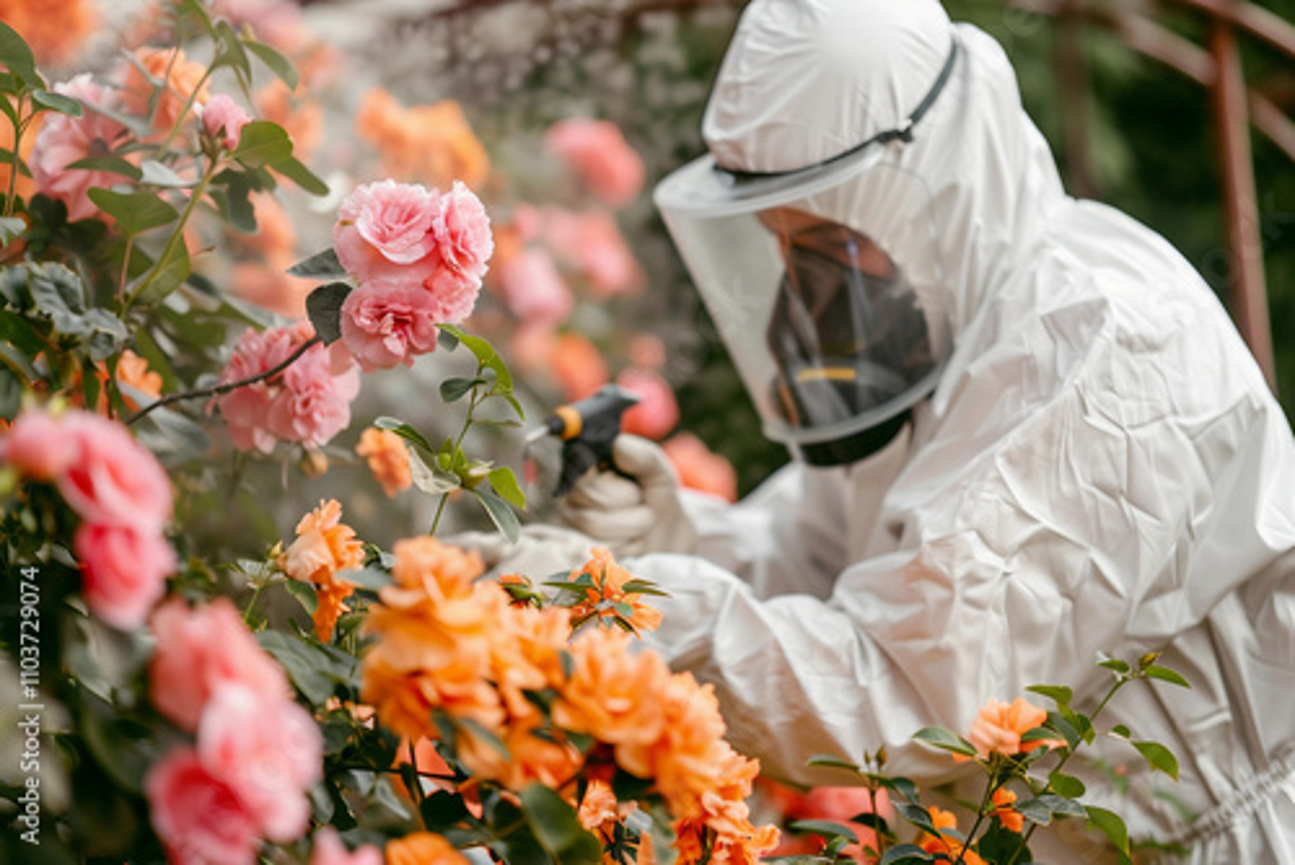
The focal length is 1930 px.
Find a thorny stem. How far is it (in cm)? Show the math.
Location: (229, 384)
Edges: (128, 420), (322, 340)
Size in the image = √((322 − 128)² + (420 − 340)²) = 210 px
Real size ≈ 12.7 cm
Depth = focal length × real size ÷ size in the image = 1930 × 12.7 ÷ 210 = 116.7 cm
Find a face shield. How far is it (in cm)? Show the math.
Location: (822, 288)
Edges: (780, 128), (863, 454)
Size in the image = √((863 − 780)² + (454 − 128)²) = 336 px
Real size ≈ 27.4 cm
Depth = focal length × real size ÷ size in the image = 1930 × 27.4 ÷ 336 = 157.4 cm
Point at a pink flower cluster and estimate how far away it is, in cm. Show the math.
Location: (407, 268)
Edges: (366, 371), (436, 190)
Size in the image = √((436 − 366)² + (371 − 190)²) = 194 px
Real size ≈ 11.3 cm
Depth = focal length × real size ÷ size in the image = 1930 × 11.3 ÷ 194 = 112.4 cm
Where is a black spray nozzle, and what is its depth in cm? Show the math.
Location: (586, 431)
Edges: (555, 493), (620, 387)
Size in the image = √((620 − 555)² + (493 − 387)²) = 124 px
Real size ≈ 10.0 cm
Depth = focal length × real size ÷ size in the image = 1930 × 10.0 ÷ 124 = 155.6 cm
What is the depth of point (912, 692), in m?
1.392
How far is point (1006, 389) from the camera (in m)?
1.434
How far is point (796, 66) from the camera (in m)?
1.481
